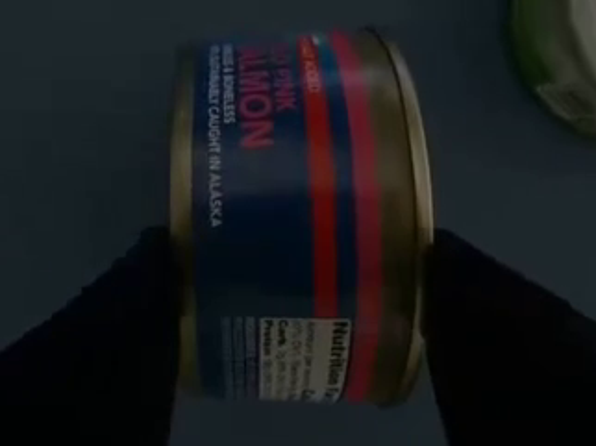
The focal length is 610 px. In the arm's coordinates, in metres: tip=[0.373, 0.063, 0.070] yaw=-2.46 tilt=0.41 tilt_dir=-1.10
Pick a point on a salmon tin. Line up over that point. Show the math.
Salmon tin: at (295, 211)
Spot straight below the gripper: (293, 251)
Gap right in the picture ~ -0.002 m
Gap up in the picture ~ 0.008 m
Picture right, in the arm's axes = (cos(yaw), sin(yaw)) = (cos(-2.46), sin(-2.46)) = (-0.777, -0.630)
Picture up, in the arm's axes = (-sin(yaw), cos(yaw)) = (0.630, -0.777)
Move = gap right * picture right + gap up * picture up = -0.002 * (-0.777, -0.630) + 0.008 * (0.630, -0.777) = (0.007, -0.005) m
Target = tip + move = (0.373, 0.063) + (0.007, -0.005) = (0.380, 0.058) m
Distance to move = sqrt(0.007**2 + (-0.005)**2) = 0.009 m
Already lined up (within 0.02 m)? 0.009 < 0.02, so yes
